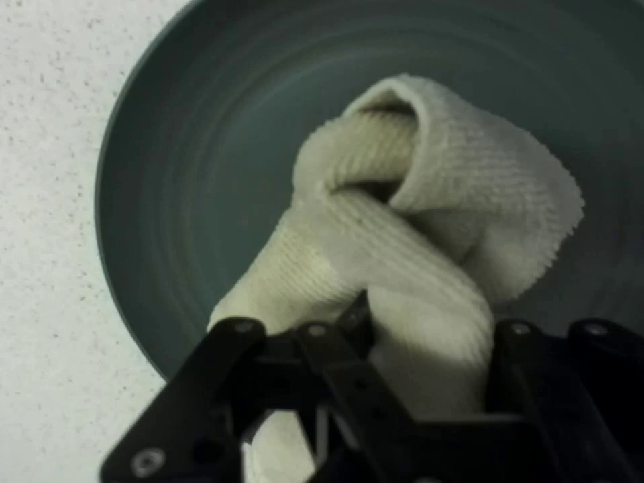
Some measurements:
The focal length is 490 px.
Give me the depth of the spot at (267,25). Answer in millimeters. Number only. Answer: 188
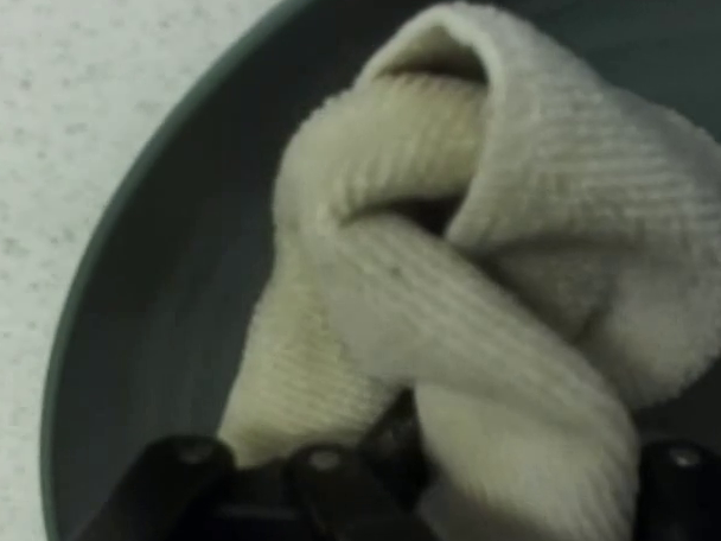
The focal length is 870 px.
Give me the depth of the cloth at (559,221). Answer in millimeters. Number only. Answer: 126
